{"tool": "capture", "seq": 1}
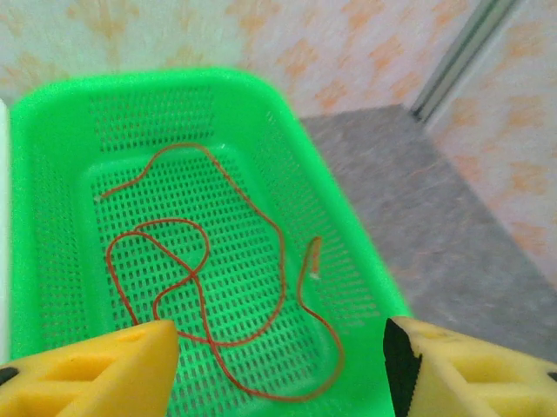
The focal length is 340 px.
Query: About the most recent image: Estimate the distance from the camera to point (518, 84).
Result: 0.476 m
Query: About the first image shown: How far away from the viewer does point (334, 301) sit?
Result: 0.323 m
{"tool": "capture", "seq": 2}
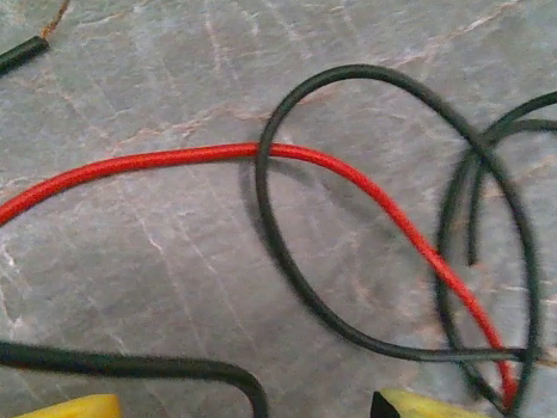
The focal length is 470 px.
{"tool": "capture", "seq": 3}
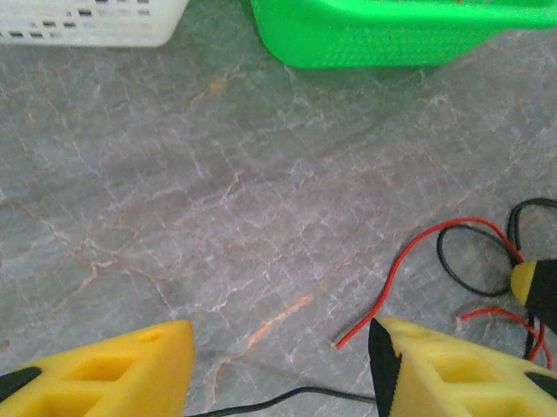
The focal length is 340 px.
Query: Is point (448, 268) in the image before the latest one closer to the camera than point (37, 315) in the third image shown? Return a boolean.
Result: True
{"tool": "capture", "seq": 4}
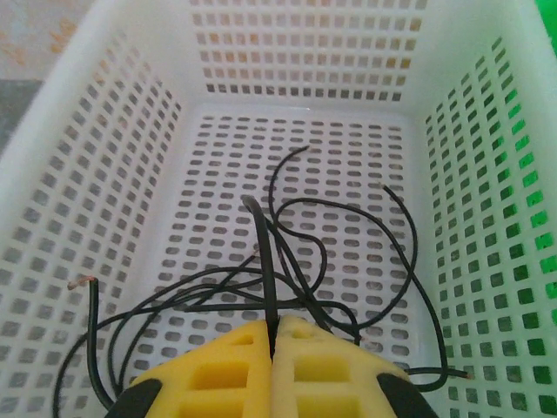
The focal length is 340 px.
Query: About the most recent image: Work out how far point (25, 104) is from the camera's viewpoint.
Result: 0.331 m
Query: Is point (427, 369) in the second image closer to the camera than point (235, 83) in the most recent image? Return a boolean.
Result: True
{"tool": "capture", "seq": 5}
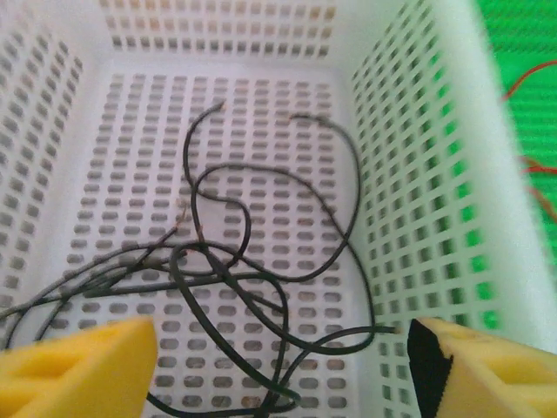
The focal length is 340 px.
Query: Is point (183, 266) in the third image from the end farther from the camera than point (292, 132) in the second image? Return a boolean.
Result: True
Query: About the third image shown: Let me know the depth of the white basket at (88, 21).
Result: 0.198 m
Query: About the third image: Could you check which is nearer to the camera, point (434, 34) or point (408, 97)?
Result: Point (434, 34)
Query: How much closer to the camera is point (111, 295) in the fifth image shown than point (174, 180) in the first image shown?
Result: 0.204 m
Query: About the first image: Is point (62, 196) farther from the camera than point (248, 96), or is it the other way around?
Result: Point (248, 96)
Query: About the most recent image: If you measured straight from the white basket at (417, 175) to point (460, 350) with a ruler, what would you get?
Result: 0.116 m
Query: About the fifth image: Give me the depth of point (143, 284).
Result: 0.204 m
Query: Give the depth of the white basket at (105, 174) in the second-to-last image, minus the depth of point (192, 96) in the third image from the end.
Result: -0.036 m
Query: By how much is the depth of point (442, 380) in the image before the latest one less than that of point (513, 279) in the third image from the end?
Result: 0.085 m
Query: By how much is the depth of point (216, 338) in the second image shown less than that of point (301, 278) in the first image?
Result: 0.248 m
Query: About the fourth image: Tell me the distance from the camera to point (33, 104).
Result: 0.180 m
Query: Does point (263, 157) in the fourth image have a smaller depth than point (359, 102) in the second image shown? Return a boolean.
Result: False
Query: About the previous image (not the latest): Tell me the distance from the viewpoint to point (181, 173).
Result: 0.274 m
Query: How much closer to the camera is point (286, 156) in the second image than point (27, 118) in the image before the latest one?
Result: 0.056 m
